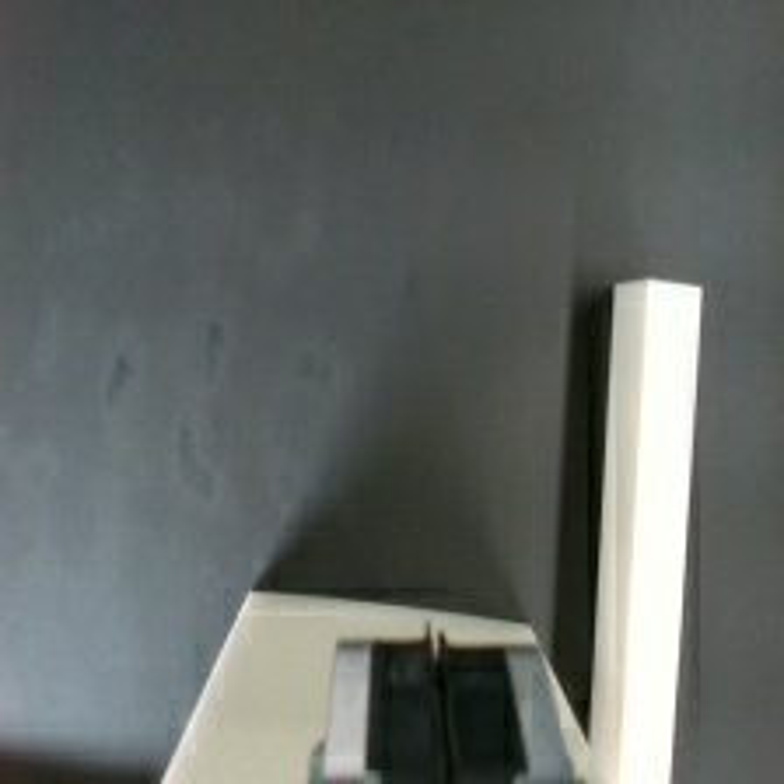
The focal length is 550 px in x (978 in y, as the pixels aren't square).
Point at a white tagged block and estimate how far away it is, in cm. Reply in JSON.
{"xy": [652, 397], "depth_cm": 20.4}
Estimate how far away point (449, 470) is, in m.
0.232
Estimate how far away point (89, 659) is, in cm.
22.9
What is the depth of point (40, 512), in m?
0.226
